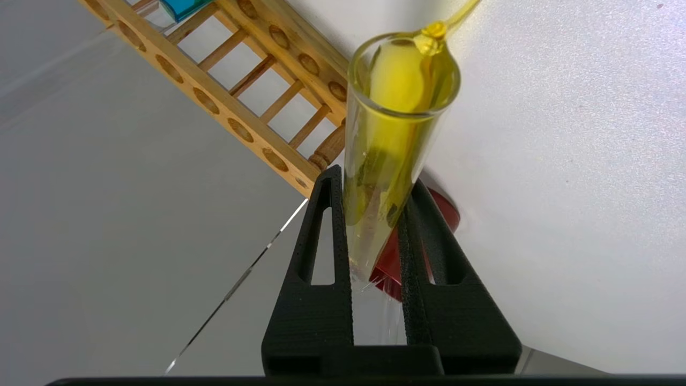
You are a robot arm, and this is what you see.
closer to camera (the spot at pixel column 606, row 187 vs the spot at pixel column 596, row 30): spot at pixel column 596, row 30
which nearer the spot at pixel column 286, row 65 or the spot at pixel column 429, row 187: spot at pixel column 286, row 65
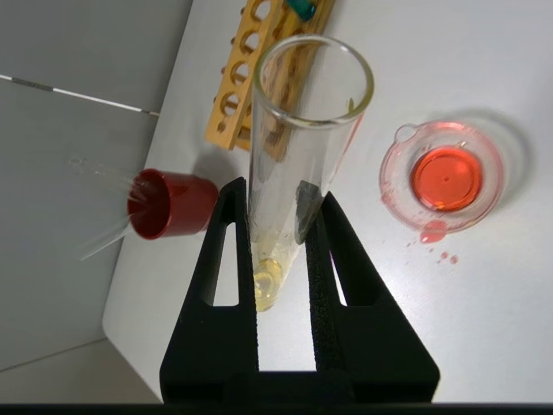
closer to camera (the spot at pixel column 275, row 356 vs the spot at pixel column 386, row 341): spot at pixel column 386, row 341
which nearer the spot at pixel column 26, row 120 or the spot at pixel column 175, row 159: spot at pixel column 26, row 120
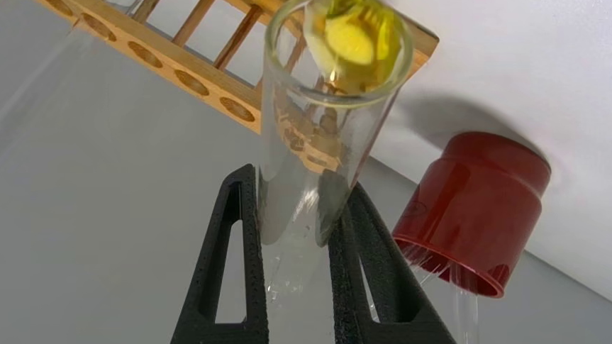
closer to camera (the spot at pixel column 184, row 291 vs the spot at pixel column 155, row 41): spot at pixel column 155, row 41
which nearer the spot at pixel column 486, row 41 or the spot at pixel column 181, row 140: spot at pixel column 486, row 41
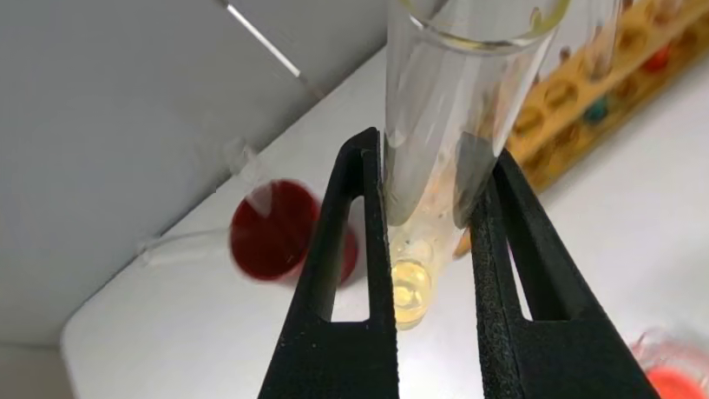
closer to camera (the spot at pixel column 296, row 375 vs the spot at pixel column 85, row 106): spot at pixel column 296, row 375
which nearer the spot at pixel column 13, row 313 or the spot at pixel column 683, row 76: spot at pixel column 683, row 76
